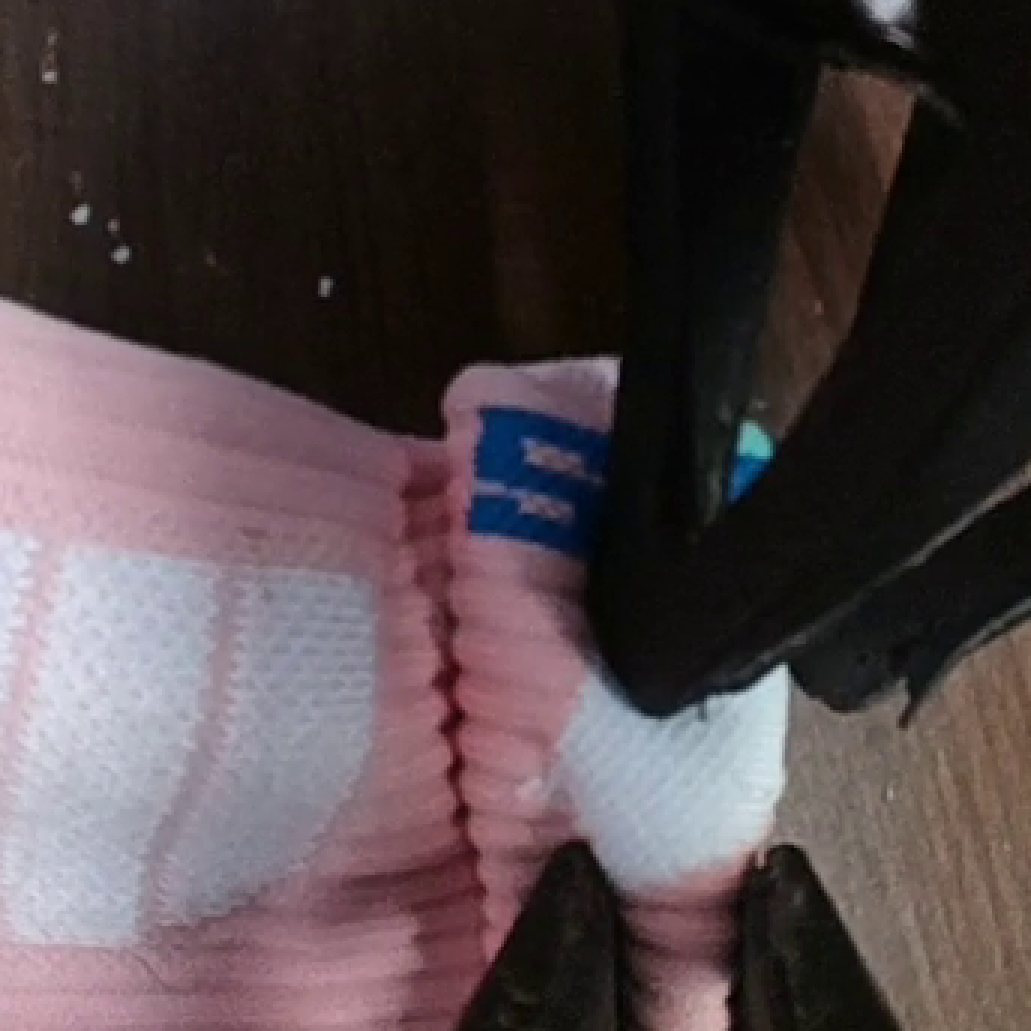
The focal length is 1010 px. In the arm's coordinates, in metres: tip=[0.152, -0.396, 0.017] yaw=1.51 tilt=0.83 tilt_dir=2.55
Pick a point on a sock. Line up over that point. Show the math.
Sock: at (669, 795)
Going straight down, the gripper lands at: (676, 891)
Gap right in the picture ≈ -0.008 m
Gap up in the picture ≈ 0.013 m
Picture right, in the arm's axes = (cos(yaw), sin(yaw)) = (cos(1.51), sin(1.51)) = (0.061, 0.998)
Picture up, in the arm's axes = (-sin(yaw), cos(yaw)) = (-0.998, 0.061)
Move = gap right · picture right + gap up · picture up = -0.008 · (0.061, 0.998) + 0.013 · (-0.998, 0.061) = (-0.013, -0.007) m
New position = tip + move = (0.152, -0.396) + (-0.013, -0.007) = (0.139, -0.403) m
Distance to move = √((-0.013)² + (-0.007)²) = 0.015 m
Lined up already (within 0.02 m)? 0.015 < 0.02, so yes
